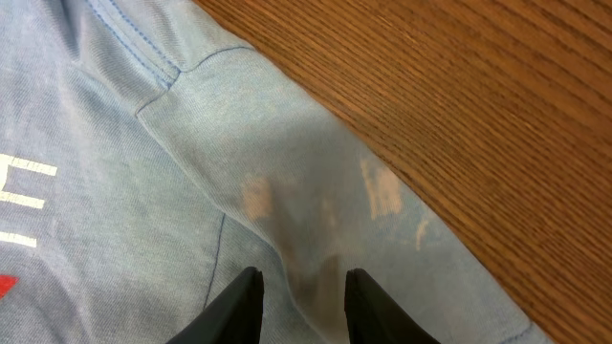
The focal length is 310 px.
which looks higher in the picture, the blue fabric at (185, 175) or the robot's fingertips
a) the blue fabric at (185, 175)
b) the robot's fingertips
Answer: a
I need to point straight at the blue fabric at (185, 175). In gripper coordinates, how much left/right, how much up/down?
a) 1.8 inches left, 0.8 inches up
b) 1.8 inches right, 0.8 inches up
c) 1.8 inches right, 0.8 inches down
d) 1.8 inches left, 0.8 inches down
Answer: a
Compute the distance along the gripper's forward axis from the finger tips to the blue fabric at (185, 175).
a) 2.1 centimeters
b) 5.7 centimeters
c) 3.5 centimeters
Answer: c
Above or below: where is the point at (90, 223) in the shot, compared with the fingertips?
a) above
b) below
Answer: a
